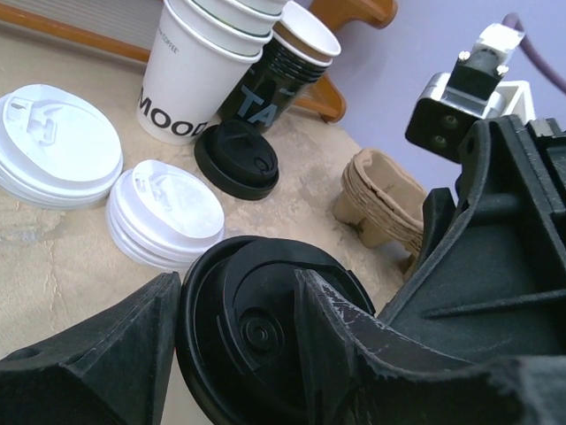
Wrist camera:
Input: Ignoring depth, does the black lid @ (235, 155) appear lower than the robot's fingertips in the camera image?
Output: no
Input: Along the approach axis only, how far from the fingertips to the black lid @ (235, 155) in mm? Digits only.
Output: 201
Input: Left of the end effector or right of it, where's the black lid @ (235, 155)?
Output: left
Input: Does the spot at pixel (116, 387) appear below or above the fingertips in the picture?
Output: below
